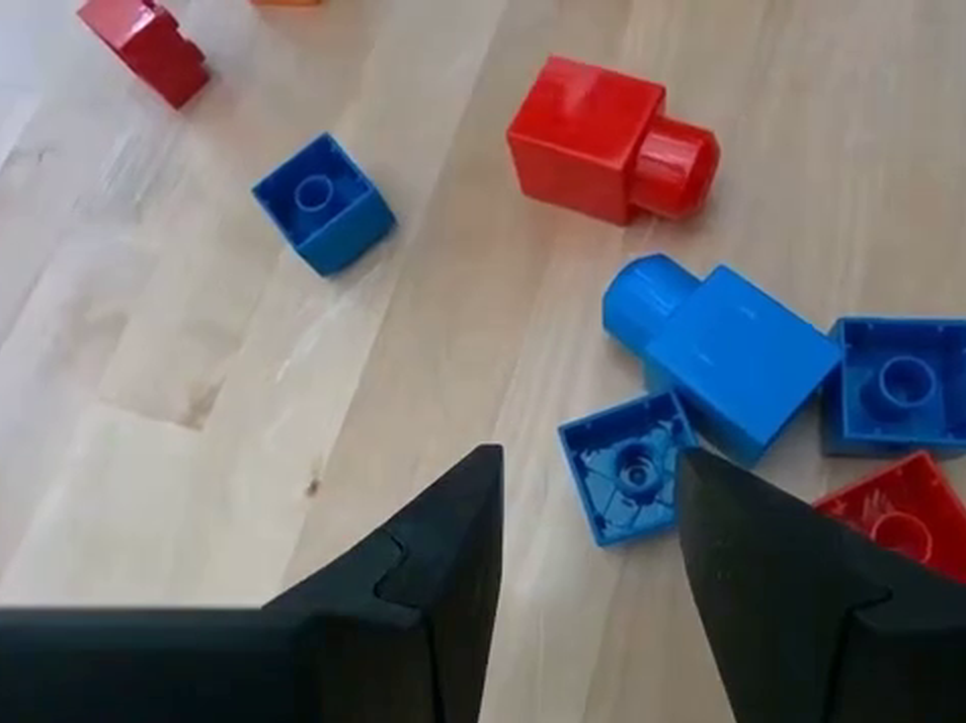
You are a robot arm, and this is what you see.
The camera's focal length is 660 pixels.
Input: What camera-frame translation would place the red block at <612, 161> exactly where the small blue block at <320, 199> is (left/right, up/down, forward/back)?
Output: 3.6 inches to the left, 0.1 inches down and 1.3 inches forward
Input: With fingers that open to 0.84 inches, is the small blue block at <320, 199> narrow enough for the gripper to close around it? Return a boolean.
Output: false
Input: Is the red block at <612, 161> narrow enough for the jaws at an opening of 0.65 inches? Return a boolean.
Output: false
